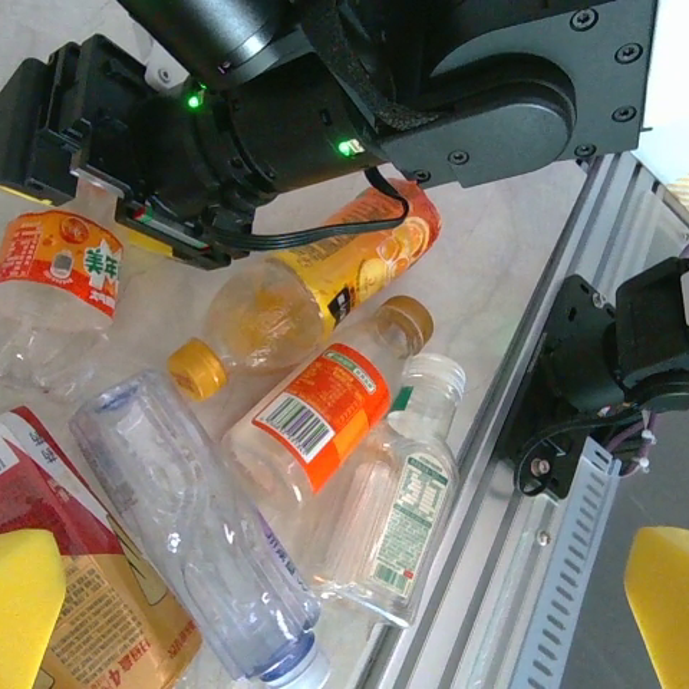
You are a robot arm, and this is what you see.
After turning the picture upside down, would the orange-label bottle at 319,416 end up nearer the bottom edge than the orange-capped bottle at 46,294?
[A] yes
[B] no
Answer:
[B] no
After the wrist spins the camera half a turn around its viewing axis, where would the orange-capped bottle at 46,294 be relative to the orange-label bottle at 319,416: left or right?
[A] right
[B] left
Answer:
[A] right
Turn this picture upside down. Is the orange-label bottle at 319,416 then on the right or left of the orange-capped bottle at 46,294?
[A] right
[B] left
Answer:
[B] left
